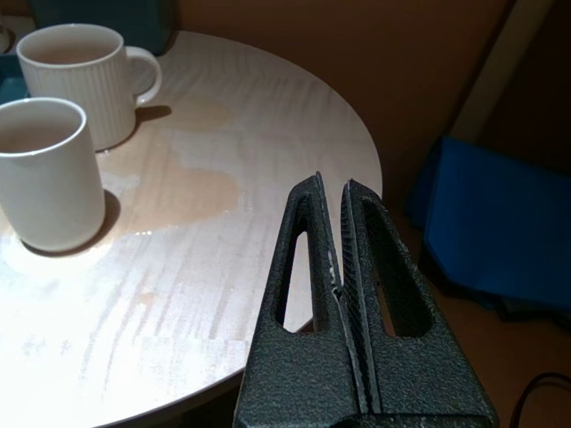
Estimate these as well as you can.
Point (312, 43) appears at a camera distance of 72.6 centimeters.
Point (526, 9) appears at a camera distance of 65.4 centimeters.
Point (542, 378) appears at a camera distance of 63.2 centimeters.
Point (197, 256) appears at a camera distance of 37.3 centimeters.
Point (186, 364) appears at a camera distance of 30.2 centimeters.
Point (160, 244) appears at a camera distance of 38.0 centimeters.
